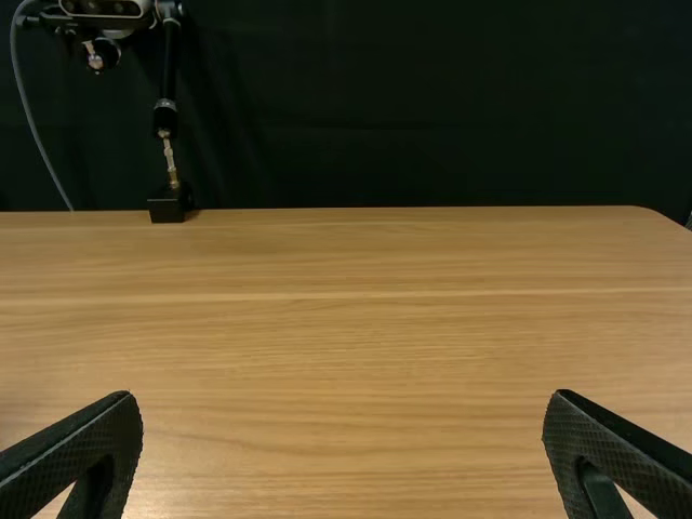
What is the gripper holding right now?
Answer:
Nothing, it's empty.
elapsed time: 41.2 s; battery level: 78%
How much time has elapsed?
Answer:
The elapsed time is 41.2 s.
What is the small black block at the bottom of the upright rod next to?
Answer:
It is next to the far edge of the table, toward the left.
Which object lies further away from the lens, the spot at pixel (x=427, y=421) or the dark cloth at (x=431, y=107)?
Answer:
The dark cloth at (x=431, y=107).
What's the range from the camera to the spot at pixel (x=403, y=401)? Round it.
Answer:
30 cm.
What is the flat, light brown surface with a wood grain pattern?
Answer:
It is a wooden tabletop.
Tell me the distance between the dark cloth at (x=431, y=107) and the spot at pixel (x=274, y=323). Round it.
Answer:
48 cm.
